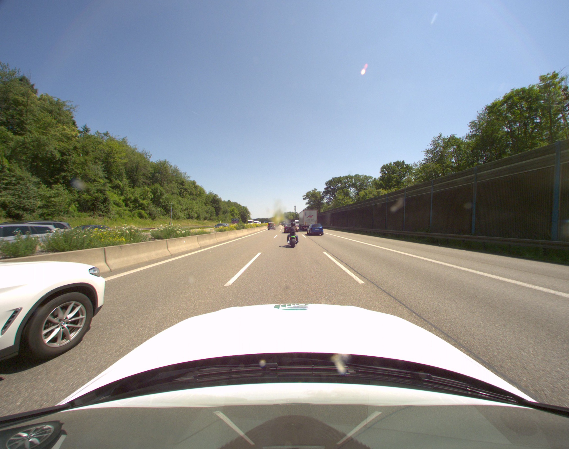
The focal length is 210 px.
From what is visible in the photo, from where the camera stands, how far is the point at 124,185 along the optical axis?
167ft

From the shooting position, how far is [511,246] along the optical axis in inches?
402

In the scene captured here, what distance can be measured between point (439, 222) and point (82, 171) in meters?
53.2

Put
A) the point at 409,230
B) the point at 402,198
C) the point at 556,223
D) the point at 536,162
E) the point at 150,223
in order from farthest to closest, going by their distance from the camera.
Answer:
the point at 150,223 → the point at 402,198 → the point at 409,230 → the point at 536,162 → the point at 556,223

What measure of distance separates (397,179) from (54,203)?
8397 cm

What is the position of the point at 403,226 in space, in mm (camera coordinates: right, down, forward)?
(11660, 290, 21649)

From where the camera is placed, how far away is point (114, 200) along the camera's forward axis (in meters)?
44.2

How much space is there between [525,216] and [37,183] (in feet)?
158

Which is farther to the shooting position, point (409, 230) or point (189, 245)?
point (409, 230)

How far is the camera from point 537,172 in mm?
9979

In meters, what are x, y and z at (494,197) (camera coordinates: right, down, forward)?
(11.67, -1.45, 12.05)

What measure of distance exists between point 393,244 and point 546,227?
662 cm

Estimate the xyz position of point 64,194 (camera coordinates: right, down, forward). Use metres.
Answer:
(-32.33, -4.05, 30.75)

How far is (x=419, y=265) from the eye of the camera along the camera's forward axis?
7.39 meters

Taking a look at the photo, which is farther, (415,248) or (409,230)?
(409,230)

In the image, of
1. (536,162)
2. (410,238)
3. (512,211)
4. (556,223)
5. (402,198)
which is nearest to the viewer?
(556,223)

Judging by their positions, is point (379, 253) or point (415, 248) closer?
point (379, 253)

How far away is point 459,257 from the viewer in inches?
348

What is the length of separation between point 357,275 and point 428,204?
1537cm

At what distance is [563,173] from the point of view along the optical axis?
9.03 meters

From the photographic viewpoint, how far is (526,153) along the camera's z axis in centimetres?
1053

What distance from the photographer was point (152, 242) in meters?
9.45

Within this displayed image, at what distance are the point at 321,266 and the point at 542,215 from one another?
10959mm
